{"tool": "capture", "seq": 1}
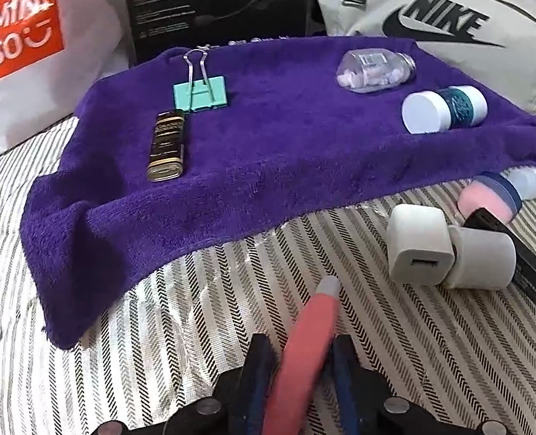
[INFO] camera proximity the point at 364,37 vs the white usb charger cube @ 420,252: white usb charger cube @ 420,252
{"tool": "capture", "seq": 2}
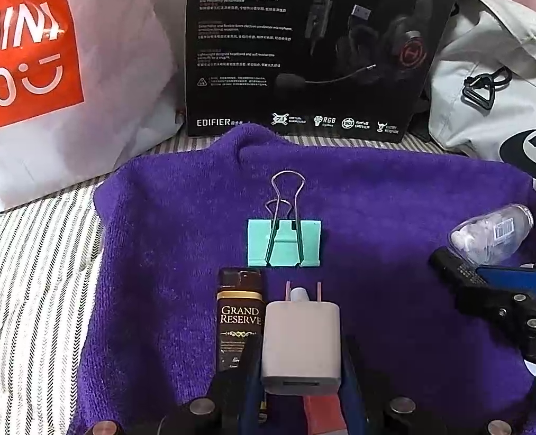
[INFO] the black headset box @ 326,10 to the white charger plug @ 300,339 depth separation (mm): 107
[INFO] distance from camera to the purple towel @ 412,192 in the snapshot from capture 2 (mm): 231
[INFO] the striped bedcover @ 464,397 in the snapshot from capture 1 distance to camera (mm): 98
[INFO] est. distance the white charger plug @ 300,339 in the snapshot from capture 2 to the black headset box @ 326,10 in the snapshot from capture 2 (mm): 225
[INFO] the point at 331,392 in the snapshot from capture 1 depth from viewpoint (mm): 107
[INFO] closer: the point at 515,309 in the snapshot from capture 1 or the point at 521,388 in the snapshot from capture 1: point at 521,388 in the snapshot from capture 1
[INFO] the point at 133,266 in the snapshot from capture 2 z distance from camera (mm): 153
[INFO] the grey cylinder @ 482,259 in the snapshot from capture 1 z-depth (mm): 117
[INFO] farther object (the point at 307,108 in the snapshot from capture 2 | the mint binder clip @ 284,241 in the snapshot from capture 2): point at 307,108 in the snapshot from capture 2
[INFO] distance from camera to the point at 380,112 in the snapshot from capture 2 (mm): 278
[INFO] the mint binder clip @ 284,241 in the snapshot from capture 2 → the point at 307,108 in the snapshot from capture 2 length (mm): 144
